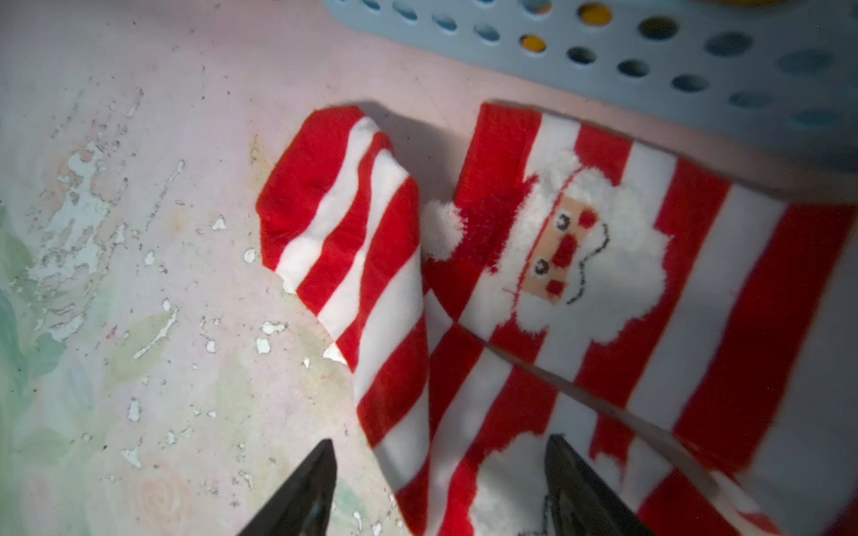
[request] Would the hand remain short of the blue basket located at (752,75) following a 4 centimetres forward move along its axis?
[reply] No.
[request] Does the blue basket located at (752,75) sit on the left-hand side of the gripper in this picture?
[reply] No.
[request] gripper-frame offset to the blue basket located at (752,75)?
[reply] 7.3 centimetres right; 9.6 centimetres up; 2.0 centimetres forward.
